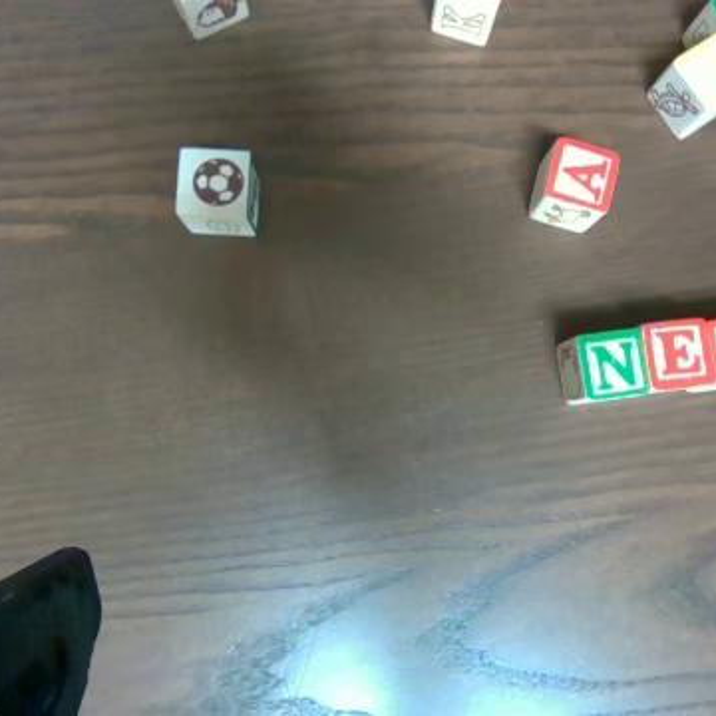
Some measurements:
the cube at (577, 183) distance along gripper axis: 223 millimetres
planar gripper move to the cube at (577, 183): 78 millimetres to the right, 15 millimetres up
